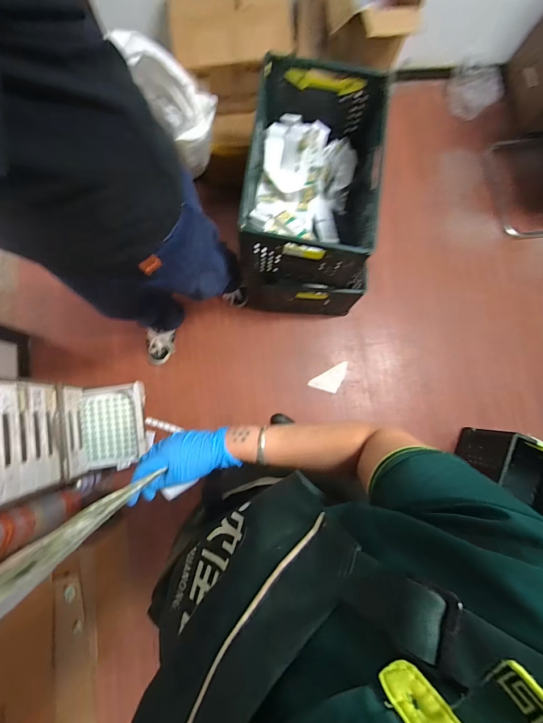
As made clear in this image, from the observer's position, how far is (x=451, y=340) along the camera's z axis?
1.38 meters

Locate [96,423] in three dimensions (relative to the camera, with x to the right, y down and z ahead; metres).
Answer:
(-0.605, 0.215, 1.126)

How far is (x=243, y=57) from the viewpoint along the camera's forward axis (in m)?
1.17

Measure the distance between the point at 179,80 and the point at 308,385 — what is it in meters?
1.20

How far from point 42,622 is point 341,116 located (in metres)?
1.66

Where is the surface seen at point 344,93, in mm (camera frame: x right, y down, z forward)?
(238, -877, 1063)

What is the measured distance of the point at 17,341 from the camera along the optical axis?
134.9cm

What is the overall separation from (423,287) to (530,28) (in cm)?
116.6

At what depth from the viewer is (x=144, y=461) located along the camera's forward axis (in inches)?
17.68

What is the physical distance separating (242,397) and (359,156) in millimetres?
1044

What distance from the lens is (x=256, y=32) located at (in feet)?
3.79

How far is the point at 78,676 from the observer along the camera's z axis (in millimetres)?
827

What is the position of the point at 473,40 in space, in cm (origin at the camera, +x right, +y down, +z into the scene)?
(89.4, -142.1, 143.7)

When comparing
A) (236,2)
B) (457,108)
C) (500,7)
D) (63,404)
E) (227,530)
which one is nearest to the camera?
(227,530)

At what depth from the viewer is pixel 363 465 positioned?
40.4 cm

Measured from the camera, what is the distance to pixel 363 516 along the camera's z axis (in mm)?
250

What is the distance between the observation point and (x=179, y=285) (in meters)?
0.76

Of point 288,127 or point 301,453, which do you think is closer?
point 301,453

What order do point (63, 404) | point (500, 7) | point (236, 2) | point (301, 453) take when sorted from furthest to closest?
point (500, 7)
point (236, 2)
point (63, 404)
point (301, 453)

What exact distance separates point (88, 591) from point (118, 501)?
38.48 inches

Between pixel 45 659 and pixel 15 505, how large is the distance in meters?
0.40

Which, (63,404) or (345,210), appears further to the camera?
(345,210)

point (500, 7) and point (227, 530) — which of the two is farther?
point (500, 7)
